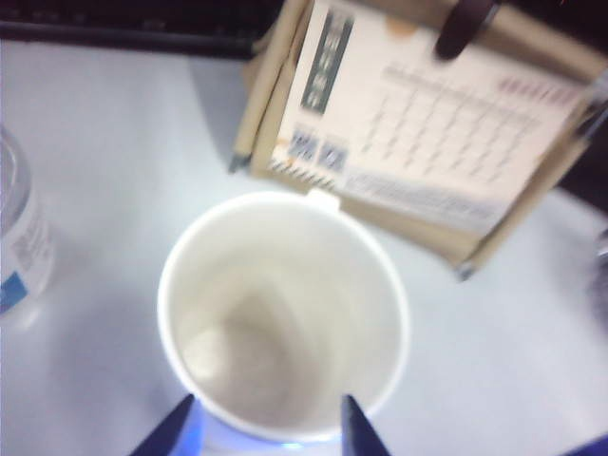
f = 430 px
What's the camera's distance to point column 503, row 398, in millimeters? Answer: 282 millimeters.
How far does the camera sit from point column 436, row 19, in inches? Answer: 9.9 inches.
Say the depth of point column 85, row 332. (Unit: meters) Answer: 0.226 meters.
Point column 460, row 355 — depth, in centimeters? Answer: 28.9 centimeters.
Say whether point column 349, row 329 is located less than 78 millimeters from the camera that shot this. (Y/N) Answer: N.
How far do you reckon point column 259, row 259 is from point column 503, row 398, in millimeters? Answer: 198 millimeters.
